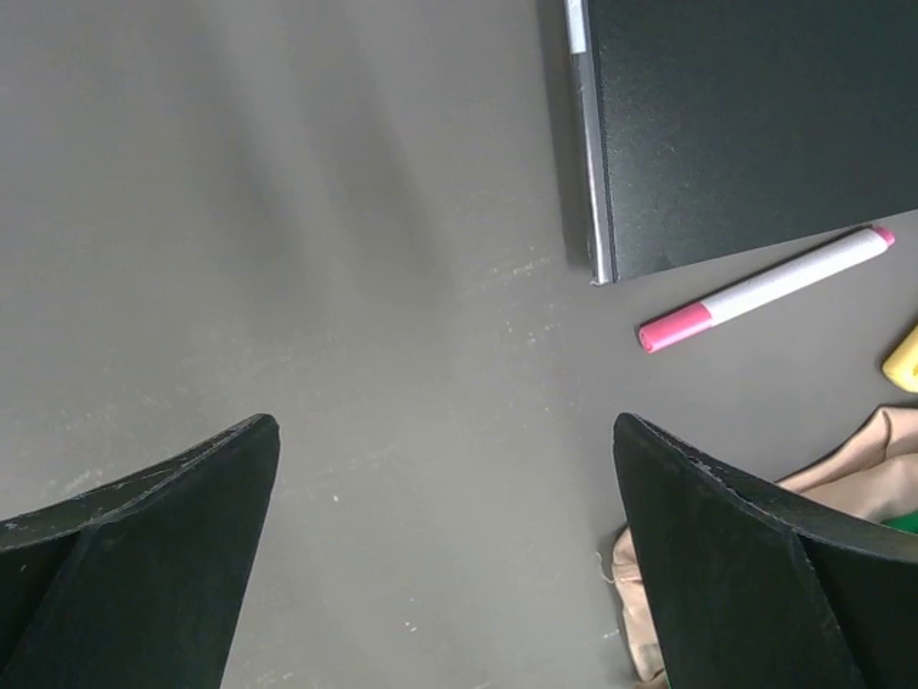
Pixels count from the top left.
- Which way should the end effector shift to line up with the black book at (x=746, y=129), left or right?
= right
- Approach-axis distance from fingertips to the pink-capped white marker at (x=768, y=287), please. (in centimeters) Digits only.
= 10.2
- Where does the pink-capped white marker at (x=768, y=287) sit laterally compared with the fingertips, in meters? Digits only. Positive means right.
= +0.143
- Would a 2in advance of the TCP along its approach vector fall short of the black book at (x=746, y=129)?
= Yes.
